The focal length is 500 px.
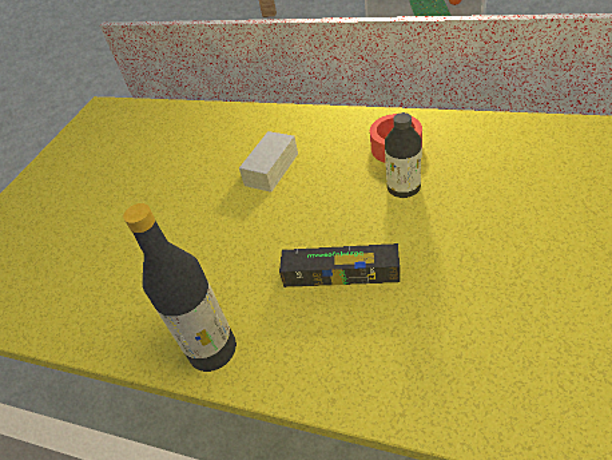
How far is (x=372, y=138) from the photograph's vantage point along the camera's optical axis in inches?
38.99

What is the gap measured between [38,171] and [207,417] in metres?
0.749

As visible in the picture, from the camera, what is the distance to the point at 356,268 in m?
0.787

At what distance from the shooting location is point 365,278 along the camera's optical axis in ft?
2.641

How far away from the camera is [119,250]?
3.118ft

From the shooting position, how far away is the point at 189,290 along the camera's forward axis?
2.045ft

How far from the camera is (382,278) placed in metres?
0.802

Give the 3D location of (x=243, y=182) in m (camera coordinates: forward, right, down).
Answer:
(1.012, -0.125, -0.096)

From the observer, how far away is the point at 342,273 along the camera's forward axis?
798mm

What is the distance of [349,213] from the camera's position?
0.926 metres

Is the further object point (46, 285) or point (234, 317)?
point (46, 285)

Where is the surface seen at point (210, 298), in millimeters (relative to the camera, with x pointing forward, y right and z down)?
(672, -127, 91)

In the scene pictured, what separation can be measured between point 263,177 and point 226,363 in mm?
370

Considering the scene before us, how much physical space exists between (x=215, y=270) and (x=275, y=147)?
28.6cm

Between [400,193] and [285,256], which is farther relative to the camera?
[400,193]

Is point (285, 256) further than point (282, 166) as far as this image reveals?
No

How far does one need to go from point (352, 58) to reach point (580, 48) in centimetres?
50.1
